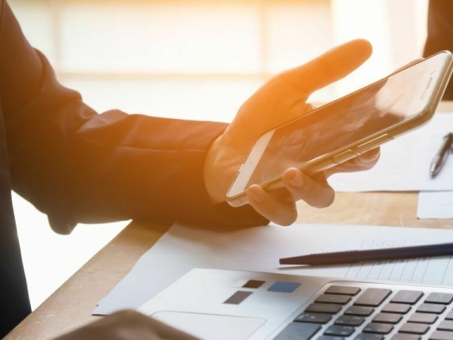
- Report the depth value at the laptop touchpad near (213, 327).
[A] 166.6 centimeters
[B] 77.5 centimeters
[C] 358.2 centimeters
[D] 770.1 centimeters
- B
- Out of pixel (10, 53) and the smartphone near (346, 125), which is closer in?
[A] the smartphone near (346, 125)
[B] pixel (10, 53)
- A
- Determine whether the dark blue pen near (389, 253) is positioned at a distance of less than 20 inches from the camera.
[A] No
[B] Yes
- A
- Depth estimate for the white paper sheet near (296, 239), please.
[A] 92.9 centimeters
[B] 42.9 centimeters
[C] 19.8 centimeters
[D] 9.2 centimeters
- A
